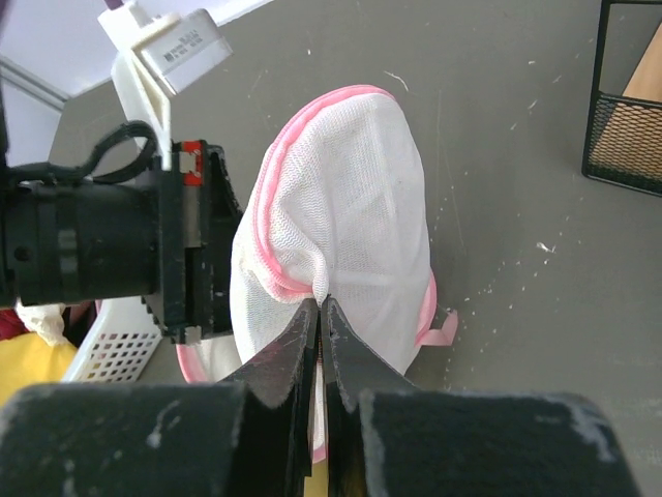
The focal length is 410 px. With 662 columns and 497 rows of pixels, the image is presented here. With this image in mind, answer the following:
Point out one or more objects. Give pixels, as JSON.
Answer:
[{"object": "wire rack", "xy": [631, 114]}]

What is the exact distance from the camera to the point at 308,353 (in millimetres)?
95

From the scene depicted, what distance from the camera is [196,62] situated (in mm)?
185

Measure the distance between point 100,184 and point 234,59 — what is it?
42.8cm

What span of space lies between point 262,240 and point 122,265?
0.310 ft

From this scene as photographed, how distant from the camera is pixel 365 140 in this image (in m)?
0.151

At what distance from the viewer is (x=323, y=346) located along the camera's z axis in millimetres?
103

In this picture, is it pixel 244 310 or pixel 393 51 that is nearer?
pixel 244 310

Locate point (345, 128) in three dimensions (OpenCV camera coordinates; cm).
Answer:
(0.5, -4.4, 14.5)

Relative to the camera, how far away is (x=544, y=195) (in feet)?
0.993

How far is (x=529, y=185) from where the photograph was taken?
1.019 ft

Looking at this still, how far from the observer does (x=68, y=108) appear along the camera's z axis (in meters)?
0.757

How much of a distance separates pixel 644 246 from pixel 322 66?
360 millimetres

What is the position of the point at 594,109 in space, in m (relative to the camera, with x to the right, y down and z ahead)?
(0.148, -0.080, 0.224)

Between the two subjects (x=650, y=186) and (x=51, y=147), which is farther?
(x=51, y=147)

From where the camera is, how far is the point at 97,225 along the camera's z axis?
0.176 meters

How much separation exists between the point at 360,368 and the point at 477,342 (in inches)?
9.32

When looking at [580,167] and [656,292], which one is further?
[580,167]
